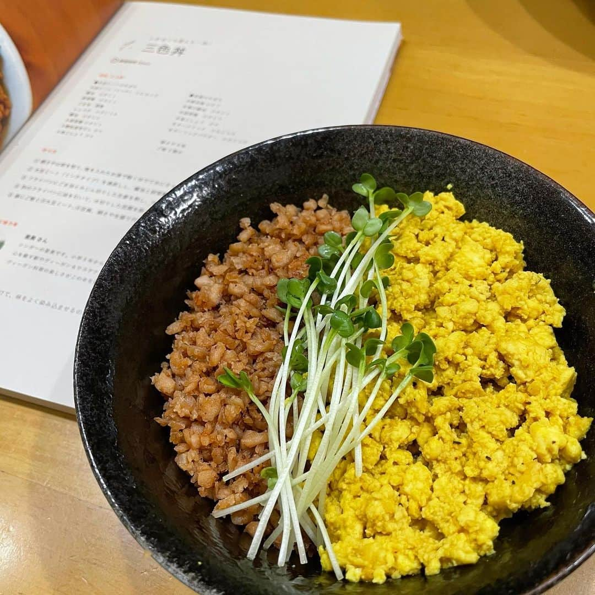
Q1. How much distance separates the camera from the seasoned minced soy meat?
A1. 9.4 inches

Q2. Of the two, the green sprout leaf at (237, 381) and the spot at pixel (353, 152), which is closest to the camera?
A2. The green sprout leaf at (237, 381)

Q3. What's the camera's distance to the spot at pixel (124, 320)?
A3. 9.3 inches

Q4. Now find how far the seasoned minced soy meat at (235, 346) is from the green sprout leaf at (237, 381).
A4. 0.7 inches

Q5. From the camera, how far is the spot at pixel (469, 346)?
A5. 8.8 inches

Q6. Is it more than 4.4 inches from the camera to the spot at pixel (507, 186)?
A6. Yes

